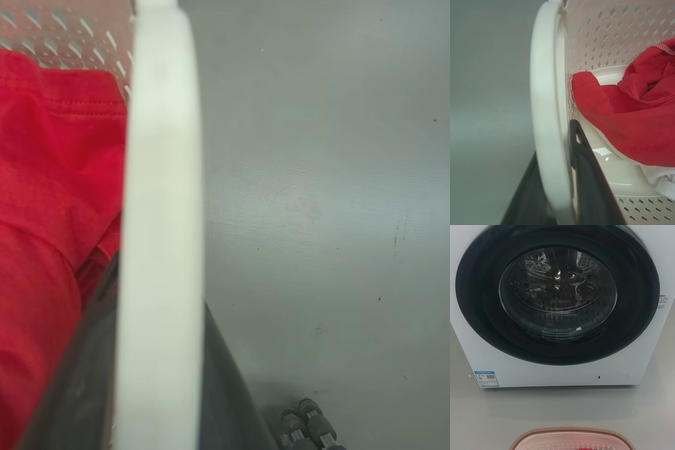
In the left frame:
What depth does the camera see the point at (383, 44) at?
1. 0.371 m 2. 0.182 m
1
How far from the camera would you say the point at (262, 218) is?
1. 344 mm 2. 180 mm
1
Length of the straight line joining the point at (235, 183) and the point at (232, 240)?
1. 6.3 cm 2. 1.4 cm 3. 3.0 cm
1
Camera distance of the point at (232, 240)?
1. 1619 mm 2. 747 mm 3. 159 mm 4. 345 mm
4
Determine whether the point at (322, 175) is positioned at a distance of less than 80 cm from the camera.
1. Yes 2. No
1
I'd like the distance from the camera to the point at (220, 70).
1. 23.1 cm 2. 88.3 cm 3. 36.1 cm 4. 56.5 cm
3
